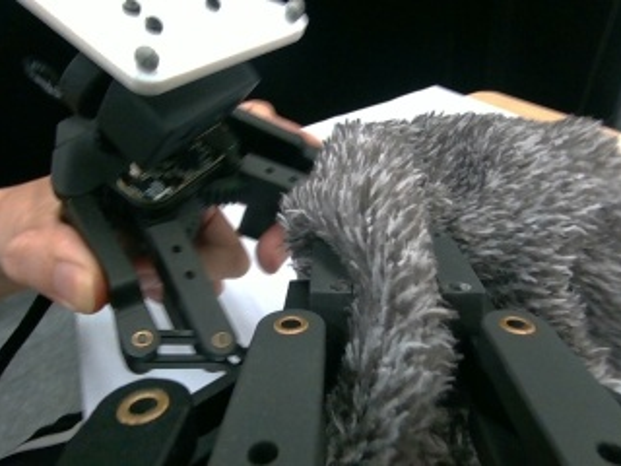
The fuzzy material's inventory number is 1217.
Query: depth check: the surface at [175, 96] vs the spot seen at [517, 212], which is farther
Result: It would be the surface at [175, 96].
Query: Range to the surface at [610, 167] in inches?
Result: 4.3 in or so.
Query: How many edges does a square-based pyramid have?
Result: Eight edges.
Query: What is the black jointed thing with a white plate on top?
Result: It looks like a robotic gripper device, held in someone's hand.
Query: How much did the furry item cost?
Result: The photo can't show what it cost, so I can't tell.
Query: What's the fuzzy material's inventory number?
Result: It's 1217.
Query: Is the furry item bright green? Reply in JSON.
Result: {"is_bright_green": false, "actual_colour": "grey"}
